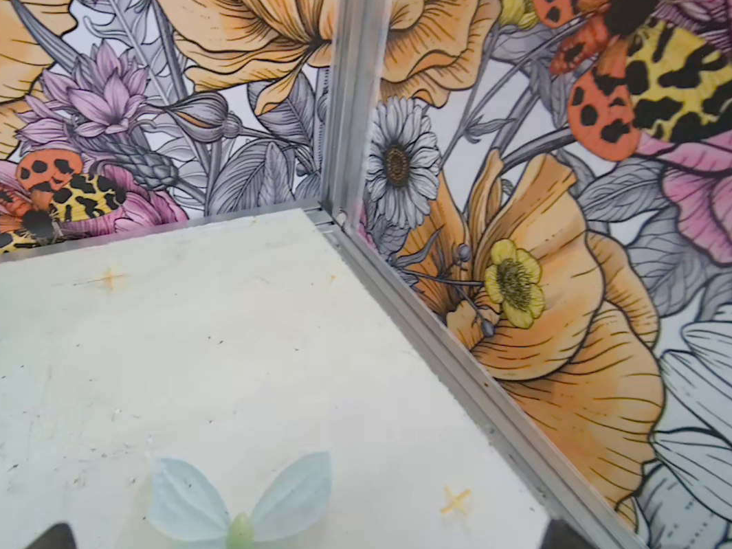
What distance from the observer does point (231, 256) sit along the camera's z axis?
0.41 metres

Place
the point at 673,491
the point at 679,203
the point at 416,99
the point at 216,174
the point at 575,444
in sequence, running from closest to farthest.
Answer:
the point at 679,203
the point at 673,491
the point at 575,444
the point at 416,99
the point at 216,174

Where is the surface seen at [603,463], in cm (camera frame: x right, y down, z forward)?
(16.2, 12.3, 34.3)

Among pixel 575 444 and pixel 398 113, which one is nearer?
pixel 575 444

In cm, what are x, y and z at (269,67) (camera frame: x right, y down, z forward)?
(-9.6, -18.7, 44.3)

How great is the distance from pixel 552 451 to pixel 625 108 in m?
0.23

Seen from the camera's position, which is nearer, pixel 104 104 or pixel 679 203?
pixel 679 203

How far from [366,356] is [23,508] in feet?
0.74

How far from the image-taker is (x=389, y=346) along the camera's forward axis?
0.36 m

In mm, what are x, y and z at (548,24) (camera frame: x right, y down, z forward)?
(112, -147, 312)

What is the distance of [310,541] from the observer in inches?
9.44

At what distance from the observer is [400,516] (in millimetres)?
259

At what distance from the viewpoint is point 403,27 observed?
42.5cm

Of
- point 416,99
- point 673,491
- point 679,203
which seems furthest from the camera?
point 416,99

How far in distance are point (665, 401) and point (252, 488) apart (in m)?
0.25

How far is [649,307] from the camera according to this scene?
296 mm

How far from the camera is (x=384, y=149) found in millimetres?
488

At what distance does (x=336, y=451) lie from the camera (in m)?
0.28

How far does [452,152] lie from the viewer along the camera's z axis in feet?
1.33

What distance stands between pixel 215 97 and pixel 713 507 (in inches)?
18.27

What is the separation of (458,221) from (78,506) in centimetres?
33.9

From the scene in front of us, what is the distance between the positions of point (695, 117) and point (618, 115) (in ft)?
0.13

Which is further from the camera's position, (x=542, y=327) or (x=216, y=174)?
(x=216, y=174)
